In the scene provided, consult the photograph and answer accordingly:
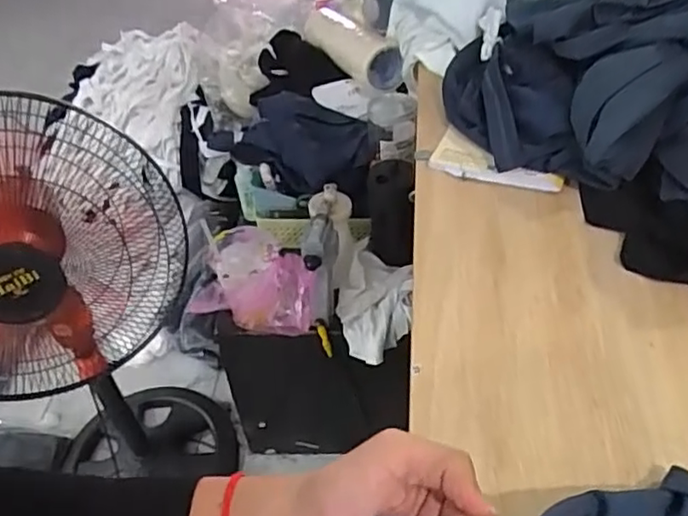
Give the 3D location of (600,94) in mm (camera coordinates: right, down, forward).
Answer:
(301, -192, 730)

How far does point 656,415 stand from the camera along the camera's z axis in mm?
555

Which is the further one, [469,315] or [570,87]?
[570,87]

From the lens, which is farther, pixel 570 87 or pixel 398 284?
pixel 398 284

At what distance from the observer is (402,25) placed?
113.9 centimetres

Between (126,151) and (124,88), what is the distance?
79.9 cm

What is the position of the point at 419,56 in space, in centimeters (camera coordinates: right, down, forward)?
(12.7, -33.9, 104.7)

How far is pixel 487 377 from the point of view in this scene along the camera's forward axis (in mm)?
592

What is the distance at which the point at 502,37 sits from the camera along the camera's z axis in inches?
34.68

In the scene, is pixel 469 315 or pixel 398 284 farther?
pixel 398 284

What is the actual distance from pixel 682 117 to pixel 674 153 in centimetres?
4.8

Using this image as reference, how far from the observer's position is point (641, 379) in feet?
1.912

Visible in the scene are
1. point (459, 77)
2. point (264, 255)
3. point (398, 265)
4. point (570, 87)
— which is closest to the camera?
point (570, 87)

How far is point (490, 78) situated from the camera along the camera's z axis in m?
0.874

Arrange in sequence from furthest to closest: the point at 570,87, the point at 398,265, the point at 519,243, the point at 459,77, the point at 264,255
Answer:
1. the point at 398,265
2. the point at 264,255
3. the point at 459,77
4. the point at 570,87
5. the point at 519,243

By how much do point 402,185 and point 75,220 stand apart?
78.0 cm

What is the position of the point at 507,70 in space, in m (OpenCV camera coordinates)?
(0.228, -0.262, 0.867)

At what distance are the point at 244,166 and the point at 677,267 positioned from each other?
789 mm

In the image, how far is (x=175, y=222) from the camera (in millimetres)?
1314

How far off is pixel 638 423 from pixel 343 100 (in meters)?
0.899

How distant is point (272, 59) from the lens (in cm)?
139.4

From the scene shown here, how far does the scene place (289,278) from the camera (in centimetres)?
103.2

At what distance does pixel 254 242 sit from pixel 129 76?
28.26 inches
